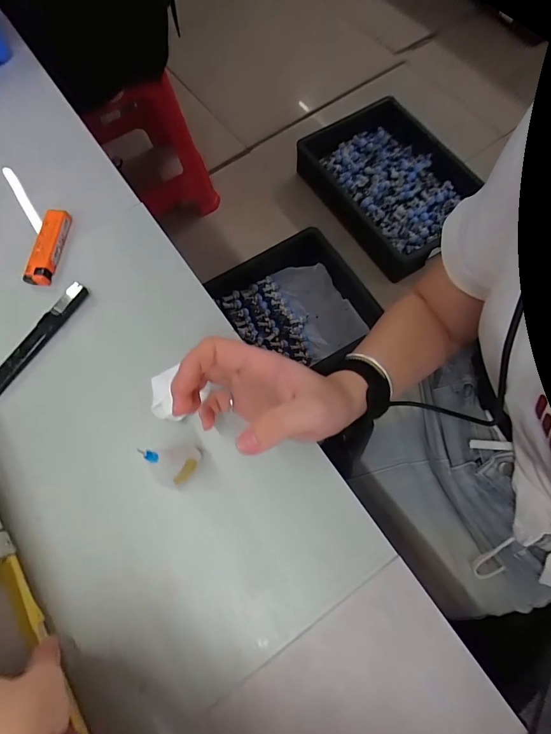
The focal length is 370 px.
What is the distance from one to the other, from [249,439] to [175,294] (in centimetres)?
18.4

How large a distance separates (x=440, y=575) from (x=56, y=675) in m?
0.38

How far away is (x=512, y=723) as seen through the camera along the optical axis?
0.771ft

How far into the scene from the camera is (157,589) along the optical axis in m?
0.27

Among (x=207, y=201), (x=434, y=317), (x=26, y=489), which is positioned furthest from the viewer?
(x=207, y=201)

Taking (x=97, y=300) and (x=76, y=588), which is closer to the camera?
(x=76, y=588)

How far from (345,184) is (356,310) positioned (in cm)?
46.4

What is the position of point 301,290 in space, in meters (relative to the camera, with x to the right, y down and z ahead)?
(0.083, -0.239, 1.180)

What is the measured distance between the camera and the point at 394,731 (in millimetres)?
241

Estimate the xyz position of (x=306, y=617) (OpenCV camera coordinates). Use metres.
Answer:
(0.022, 0.173, 0.259)

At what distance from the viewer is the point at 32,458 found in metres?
0.31

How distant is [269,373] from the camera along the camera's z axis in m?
0.25

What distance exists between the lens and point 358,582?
265mm

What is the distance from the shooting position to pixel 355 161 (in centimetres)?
131.5

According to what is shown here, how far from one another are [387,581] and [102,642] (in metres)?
0.20

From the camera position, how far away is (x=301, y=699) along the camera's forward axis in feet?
0.81

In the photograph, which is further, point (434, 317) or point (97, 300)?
point (434, 317)

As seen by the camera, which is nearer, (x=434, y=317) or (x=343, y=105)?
(x=434, y=317)

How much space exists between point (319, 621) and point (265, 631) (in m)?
0.04

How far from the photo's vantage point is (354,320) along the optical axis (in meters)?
1.15

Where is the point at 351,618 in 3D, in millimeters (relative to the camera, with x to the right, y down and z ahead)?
(53, 175, 260)

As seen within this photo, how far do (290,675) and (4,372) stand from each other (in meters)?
0.32

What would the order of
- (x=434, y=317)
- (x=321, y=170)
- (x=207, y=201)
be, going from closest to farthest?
(x=434, y=317)
(x=321, y=170)
(x=207, y=201)
